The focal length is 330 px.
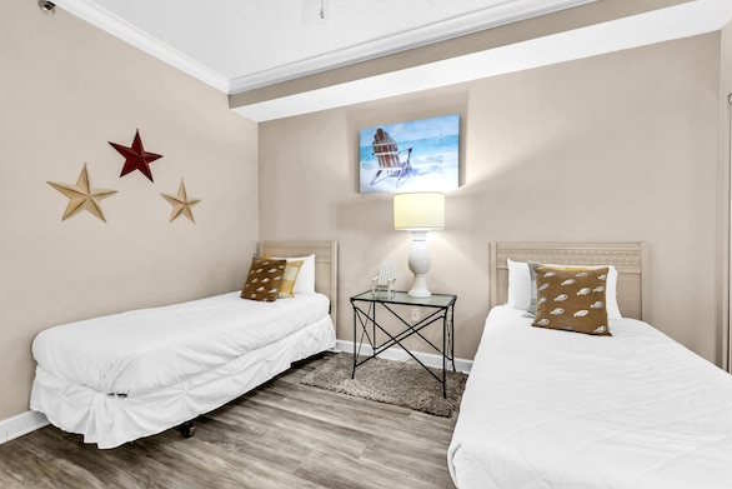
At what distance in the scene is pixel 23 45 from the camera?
1.92 metres

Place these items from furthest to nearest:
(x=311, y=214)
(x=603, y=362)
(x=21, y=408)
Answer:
1. (x=311, y=214)
2. (x=21, y=408)
3. (x=603, y=362)

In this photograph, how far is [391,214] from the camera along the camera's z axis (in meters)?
3.12

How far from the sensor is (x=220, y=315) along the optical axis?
230 centimetres

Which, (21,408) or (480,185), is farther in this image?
(480,185)

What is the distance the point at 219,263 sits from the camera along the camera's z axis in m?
3.31

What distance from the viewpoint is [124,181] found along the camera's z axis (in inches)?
96.6

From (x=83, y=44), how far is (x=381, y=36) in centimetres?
208

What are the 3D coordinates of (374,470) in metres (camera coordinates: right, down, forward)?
(0.04, 1.12, 1.63)

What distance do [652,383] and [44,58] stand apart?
3.60 metres

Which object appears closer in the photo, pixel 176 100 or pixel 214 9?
pixel 214 9

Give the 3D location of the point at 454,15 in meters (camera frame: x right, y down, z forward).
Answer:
(0.61, -1.58, 2.33)

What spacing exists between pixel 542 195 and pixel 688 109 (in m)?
1.01

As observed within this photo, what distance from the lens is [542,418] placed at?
102 centimetres

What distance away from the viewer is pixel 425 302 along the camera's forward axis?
2592 mm

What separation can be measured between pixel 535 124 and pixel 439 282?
1485mm

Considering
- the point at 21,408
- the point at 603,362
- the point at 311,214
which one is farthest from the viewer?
the point at 311,214

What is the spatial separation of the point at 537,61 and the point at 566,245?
4.61ft

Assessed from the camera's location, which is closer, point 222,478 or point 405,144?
point 222,478

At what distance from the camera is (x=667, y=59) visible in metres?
2.35

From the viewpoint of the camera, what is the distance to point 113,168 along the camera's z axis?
93.7 inches

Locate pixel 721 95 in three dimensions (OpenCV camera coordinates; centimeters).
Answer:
(232, -97, 224)

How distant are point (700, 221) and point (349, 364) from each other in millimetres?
2784
